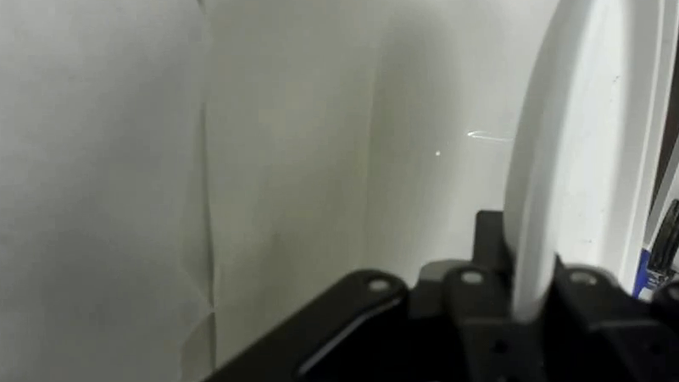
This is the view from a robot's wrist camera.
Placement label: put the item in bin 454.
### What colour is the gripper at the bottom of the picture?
Black

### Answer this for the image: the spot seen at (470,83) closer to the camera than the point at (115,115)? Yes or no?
no

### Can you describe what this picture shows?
A robot gripper is holding a pale, curved, dish-like object on its edge above a light, creased surface.

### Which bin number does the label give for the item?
The label says the item goes in bin 454.

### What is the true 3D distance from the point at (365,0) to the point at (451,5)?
64 millimeters

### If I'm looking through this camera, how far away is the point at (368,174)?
258 millimeters

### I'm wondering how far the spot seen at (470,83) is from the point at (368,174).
86 millimeters

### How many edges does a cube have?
Twelve edges

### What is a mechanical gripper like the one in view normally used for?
It is used for grasping and moving objects.

